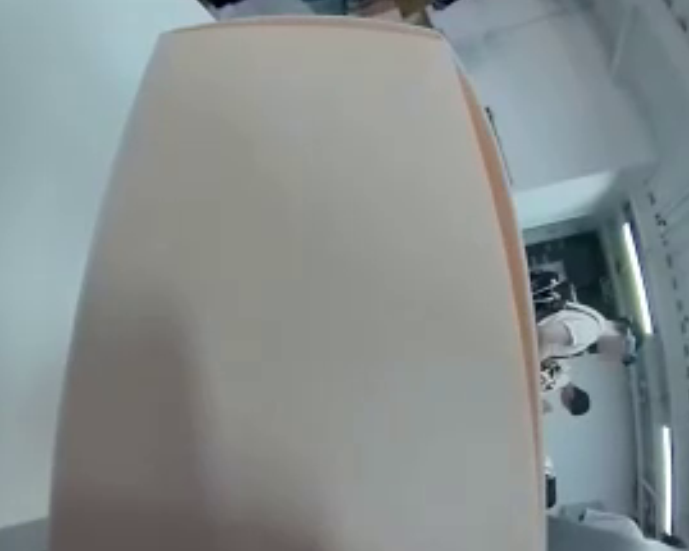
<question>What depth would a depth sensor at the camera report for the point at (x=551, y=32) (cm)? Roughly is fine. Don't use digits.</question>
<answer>three hundred fifty-nine centimetres</answer>
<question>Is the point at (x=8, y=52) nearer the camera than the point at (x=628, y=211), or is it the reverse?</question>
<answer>the point at (x=8, y=52)</answer>
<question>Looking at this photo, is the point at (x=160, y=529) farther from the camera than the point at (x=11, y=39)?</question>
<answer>no</answer>
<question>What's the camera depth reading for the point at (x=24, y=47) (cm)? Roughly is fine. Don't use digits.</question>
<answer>nineteen centimetres</answer>
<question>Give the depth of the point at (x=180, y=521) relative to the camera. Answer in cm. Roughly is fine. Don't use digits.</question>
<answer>six centimetres</answer>
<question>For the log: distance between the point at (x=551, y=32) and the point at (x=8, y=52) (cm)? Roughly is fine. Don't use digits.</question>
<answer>four hundred eighty-five centimetres</answer>
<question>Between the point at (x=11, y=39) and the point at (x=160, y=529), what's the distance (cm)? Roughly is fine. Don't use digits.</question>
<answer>twenty-nine centimetres</answer>
